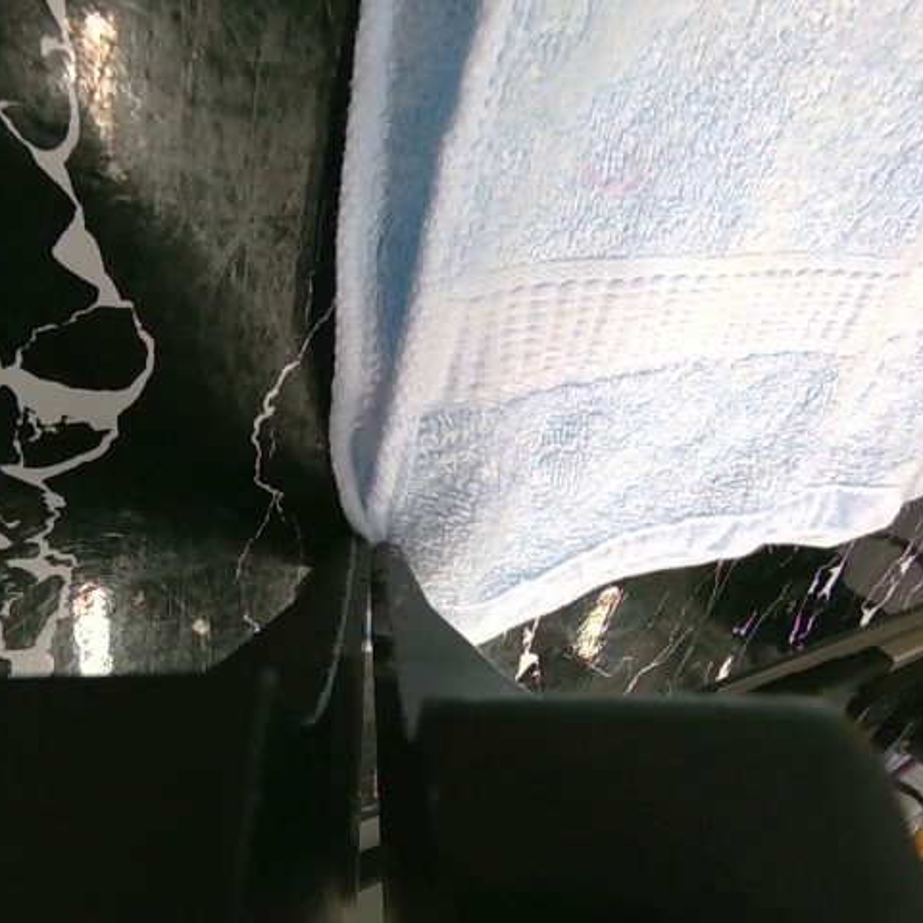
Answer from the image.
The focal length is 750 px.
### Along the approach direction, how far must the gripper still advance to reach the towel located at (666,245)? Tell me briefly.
Estimated 4.5cm.

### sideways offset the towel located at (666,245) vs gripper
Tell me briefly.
5.7cm right or so.

